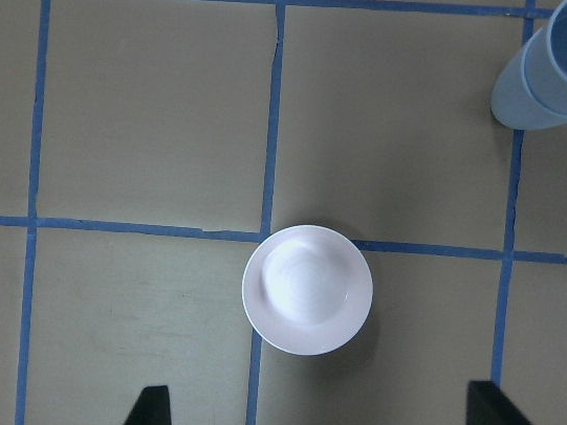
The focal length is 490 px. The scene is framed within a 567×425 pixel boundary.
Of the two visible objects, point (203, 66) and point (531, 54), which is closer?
point (531, 54)

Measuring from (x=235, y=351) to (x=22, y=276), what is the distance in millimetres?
234

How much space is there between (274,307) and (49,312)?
0.23m

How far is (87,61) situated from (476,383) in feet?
1.58

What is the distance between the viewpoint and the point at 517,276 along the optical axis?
0.48 metres

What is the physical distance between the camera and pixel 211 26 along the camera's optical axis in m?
0.49

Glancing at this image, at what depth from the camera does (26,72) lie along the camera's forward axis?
497 millimetres

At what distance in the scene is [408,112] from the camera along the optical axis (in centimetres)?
48.5

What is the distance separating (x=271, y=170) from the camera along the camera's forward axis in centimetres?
49.0

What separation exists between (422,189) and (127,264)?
30.8cm

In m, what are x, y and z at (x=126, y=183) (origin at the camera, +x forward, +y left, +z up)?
(0.495, 0.160, 0.029)

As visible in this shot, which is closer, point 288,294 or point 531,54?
point 531,54

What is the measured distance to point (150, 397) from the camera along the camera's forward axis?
0.14m

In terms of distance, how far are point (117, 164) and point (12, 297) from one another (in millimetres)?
178

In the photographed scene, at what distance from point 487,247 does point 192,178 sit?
0.30 meters

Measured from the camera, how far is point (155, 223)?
19.45 inches

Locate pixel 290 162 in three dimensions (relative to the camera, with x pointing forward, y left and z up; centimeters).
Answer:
(48.9, -0.7, 5.0)

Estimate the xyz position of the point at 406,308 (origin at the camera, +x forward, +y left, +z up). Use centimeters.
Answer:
(48.7, -12.3, -9.6)

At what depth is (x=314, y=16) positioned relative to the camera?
48.7cm

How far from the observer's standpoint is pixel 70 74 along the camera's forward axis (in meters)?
0.49

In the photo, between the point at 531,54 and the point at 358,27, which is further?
the point at 358,27
